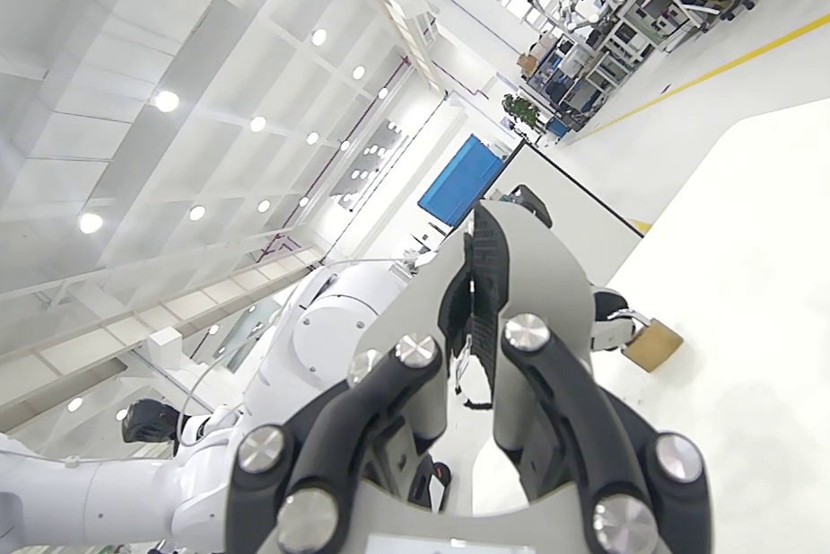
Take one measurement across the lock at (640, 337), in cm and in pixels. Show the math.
Real span ≈ 4.1 cm
Edges: (627, 356), (654, 318)
Apparent span = √((654 - 627)² + (356 - 318)²) = 47 px
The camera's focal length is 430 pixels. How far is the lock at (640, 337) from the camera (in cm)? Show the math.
Depth = focal length · real span / apparent span = 430 · 4.1 / 47 = 37.5 cm
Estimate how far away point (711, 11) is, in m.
3.858
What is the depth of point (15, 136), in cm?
319.5
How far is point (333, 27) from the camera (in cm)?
547.1
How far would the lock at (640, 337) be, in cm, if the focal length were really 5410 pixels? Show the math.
Depth = focal length · real span / apparent span = 5410 · 4.1 / 47 = 471.9 cm
